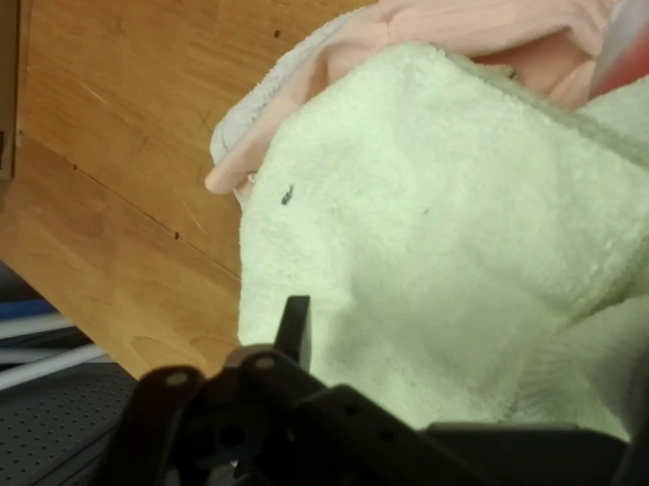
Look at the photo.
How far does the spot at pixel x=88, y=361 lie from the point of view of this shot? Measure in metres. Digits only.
1.190
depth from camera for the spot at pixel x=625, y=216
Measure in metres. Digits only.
0.121
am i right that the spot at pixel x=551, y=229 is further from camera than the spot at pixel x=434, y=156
No
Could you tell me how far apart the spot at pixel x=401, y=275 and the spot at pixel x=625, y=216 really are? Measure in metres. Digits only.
0.071
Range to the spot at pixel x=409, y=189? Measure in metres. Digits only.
0.169
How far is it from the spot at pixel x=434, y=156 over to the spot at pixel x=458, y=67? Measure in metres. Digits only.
0.029
